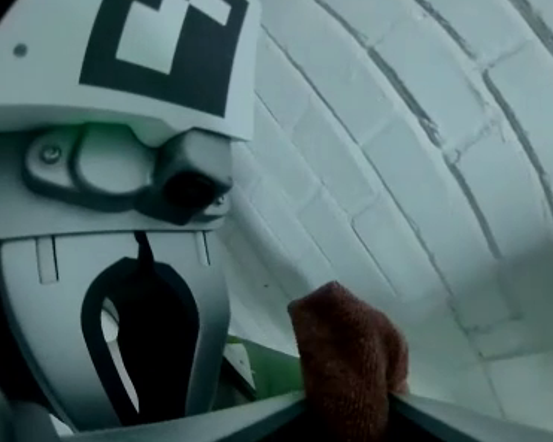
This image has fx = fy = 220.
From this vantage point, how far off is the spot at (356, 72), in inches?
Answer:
8.2 inches.
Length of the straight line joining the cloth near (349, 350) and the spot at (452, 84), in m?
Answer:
0.221 metres.
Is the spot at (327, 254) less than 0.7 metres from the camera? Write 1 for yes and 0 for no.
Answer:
1
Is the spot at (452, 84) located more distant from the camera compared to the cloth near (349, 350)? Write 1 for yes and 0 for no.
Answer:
1
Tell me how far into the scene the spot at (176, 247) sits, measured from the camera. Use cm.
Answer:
10.1 centimetres.
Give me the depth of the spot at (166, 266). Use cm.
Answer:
9.5 centimetres.
